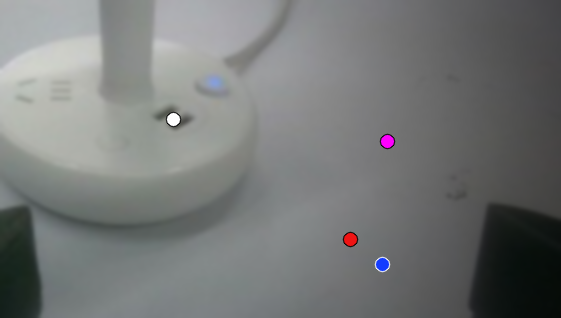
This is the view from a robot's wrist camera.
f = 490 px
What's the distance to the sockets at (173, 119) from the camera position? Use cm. 20.2
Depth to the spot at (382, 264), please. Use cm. 20.5
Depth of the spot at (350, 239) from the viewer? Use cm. 21.2
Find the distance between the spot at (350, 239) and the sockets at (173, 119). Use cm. 9.0
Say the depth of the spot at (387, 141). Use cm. 27.9
